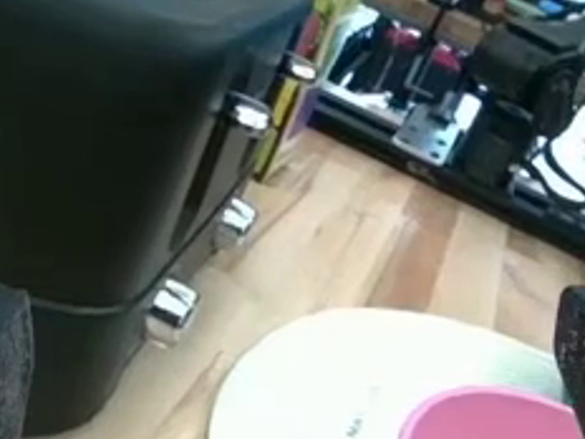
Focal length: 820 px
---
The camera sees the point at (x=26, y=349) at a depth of 4.1 inches.
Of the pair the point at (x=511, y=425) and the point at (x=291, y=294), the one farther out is the point at (x=291, y=294).
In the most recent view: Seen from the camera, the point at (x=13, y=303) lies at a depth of 3.9 inches.
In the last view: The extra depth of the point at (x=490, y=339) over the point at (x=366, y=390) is 4.2 inches.
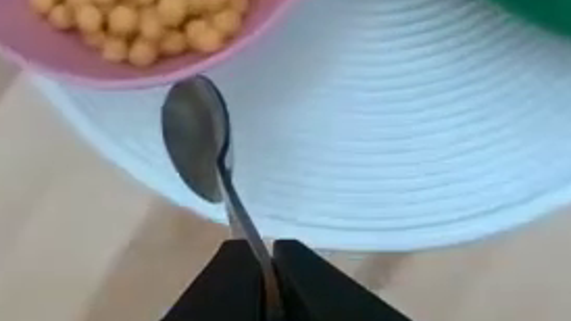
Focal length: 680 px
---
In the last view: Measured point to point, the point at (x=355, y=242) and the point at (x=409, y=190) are 1.3 inches apart.
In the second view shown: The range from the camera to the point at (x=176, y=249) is 11.9 inches.
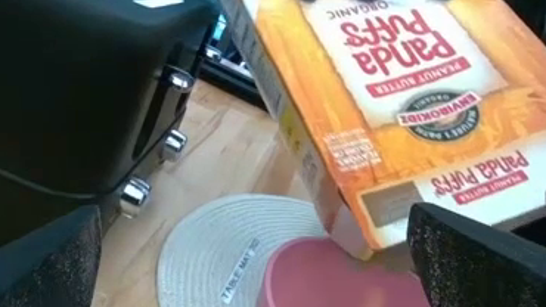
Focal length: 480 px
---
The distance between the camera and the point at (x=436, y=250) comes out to 4.0 inches.
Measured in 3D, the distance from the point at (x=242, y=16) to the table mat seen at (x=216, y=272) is 7.5 inches.
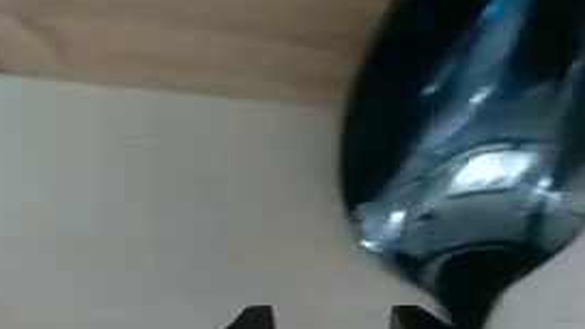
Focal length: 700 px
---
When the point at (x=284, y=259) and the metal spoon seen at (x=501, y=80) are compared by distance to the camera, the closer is the metal spoon seen at (x=501, y=80).
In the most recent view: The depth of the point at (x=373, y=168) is 4.1 inches.
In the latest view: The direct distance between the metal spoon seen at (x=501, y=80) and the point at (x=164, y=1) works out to 1.9 inches.
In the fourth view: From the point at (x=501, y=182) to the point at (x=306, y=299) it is 1.6 inches.
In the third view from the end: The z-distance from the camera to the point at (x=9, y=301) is 11.9 inches.
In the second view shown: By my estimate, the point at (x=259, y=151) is 11.9 inches from the camera.
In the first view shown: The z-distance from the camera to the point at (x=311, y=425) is 15.1 inches.
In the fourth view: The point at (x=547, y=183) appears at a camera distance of 4.1 inches.
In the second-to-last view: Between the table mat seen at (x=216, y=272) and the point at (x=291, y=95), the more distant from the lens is the table mat seen at (x=216, y=272).
